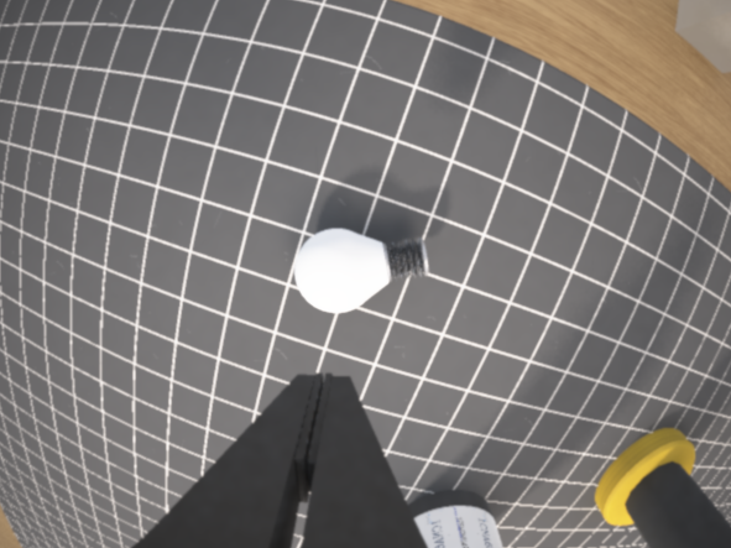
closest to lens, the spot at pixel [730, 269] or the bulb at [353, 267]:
The bulb at [353, 267]
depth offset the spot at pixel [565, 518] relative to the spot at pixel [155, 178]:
2.3 inches
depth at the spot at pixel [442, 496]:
8.4 inches
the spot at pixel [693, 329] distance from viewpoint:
7.4 inches
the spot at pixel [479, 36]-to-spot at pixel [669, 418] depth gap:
2.2 inches
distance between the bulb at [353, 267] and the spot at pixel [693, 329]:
9.0 inches
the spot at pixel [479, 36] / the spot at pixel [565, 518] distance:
13.1 inches
